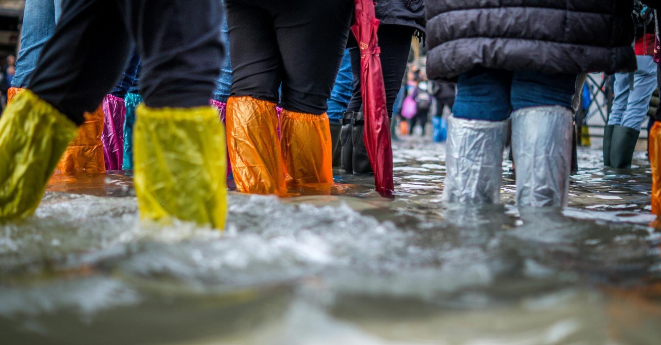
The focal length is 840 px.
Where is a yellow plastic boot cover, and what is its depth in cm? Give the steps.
Position in the image: (180, 164)
Edge pixels: (168, 107), (194, 221)
Apparent size = √((194 − 168)² + (221 − 107)²) = 117 px
Actual size ≈ 30.0 cm
Depth = focal length × actual size ÷ apparent size = 840 × 30.0 ÷ 117 = 215.4 cm
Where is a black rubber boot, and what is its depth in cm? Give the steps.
Position in the image: (359, 147)
Edge pixels: (356, 112), (362, 173)
Apparent size = √((362 − 356)² + (173 − 112)²) = 61 px
Actual size ≈ 27.6 cm
Depth = focal length × actual size ÷ apparent size = 840 × 27.6 ÷ 61 = 380.1 cm
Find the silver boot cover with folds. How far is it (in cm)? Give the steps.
Position in the image: (542, 154)
Edge pixels: (542, 107), (542, 206)
Apparent size = 206 − 107 = 99 px
Actual size ≈ 29.9 cm
Depth = focal length × actual size ÷ apparent size = 840 × 29.9 ÷ 99 = 253.7 cm
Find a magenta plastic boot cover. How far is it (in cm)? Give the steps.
Position in the image: (113, 131)
Edge pixels: (113, 96), (113, 169)
Apparent size = 169 − 96 = 73 px
Actual size ≈ 32.6 cm
Depth = focal length × actual size ÷ apparent size = 840 × 32.6 ÷ 73 = 375.1 cm
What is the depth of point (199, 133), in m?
2.17
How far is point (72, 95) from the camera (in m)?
2.40
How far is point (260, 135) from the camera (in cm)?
286.7
